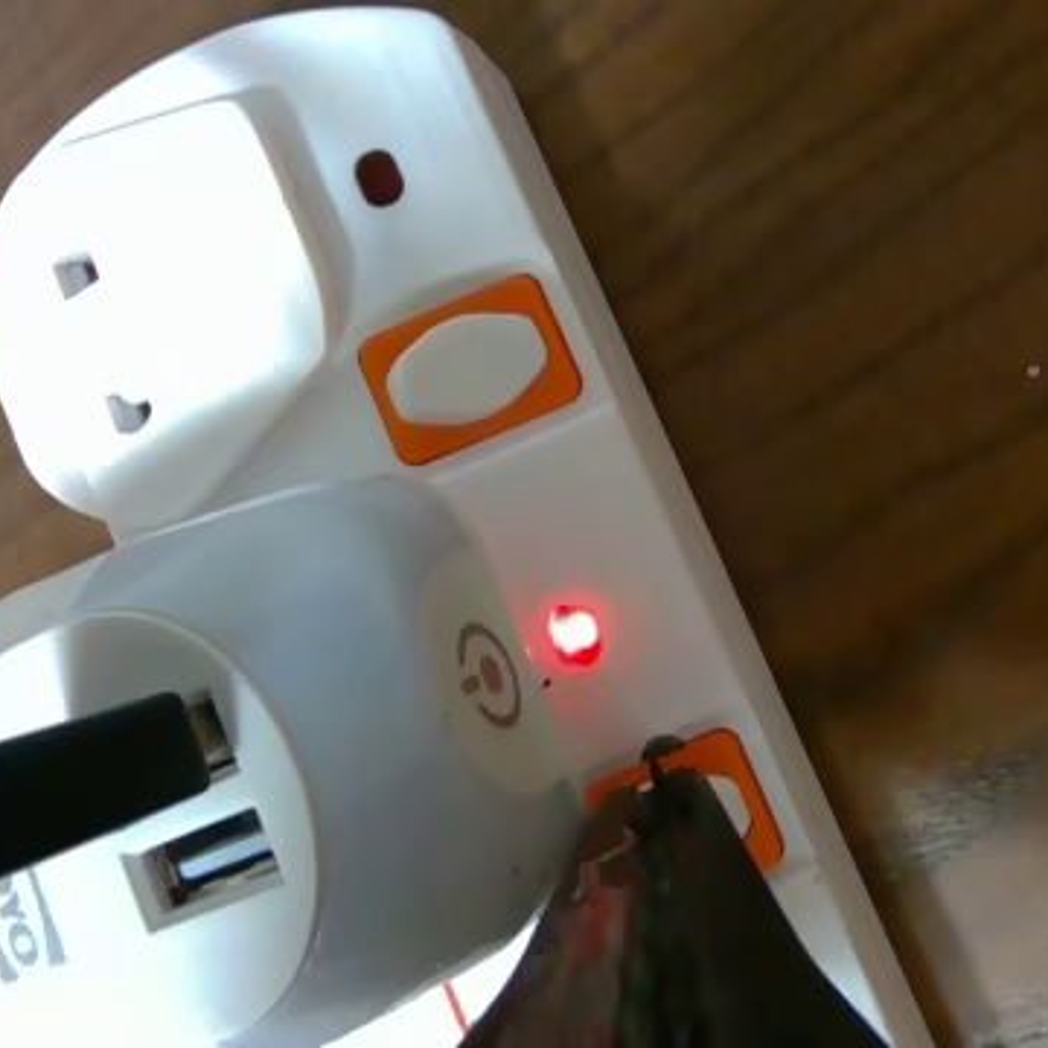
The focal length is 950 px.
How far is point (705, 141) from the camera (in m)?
0.12
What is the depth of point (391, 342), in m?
0.10
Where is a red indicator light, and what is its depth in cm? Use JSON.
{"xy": [574, 630], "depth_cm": 10.1}
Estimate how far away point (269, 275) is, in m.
0.10
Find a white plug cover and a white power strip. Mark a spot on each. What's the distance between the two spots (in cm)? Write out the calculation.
White plug cover: pixel (152, 321), depth ~ 10.9 cm
White power strip: pixel (289, 307), depth ~ 10.3 cm
Offset in the image plane ~ 1.8 cm
Depth offset = 10.9 - 10.3 = 0.6 cm
Total distance = sqrt(offset in the image plane**2 + depth offset**2) = sqrt(1.8**2 + 0.6**2) = 1.9 cm
